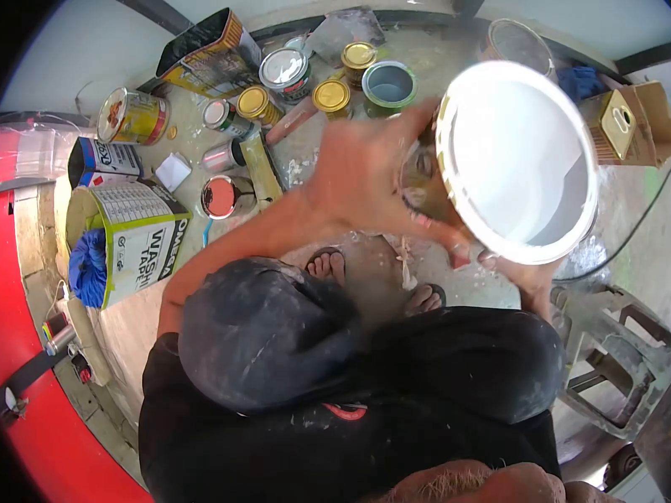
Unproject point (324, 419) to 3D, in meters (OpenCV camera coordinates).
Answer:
(-0.013, 0.150, 0.197)

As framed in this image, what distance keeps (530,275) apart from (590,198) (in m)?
0.108

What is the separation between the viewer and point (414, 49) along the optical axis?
473 mm

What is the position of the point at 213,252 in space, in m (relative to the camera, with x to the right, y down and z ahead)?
(-0.141, 0.000, 0.275)

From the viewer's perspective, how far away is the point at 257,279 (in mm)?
197

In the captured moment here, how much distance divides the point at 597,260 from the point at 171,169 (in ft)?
4.481

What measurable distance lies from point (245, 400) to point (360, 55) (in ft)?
1.846

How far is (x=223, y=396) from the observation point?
157mm

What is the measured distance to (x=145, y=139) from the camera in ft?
1.843

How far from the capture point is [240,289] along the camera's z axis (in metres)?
0.183

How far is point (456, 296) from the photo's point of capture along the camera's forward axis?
619 mm

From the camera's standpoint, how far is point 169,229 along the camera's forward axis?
56.0 cm

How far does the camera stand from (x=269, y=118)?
50.3 centimetres

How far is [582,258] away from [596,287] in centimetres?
17.4

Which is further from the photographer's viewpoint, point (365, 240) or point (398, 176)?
point (365, 240)

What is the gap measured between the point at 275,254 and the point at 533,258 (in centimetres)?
22.7

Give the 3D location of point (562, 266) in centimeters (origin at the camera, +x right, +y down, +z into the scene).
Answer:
(68.5, 3.9, 55.9)

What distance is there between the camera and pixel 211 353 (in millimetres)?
156

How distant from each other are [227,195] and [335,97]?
11.83 inches
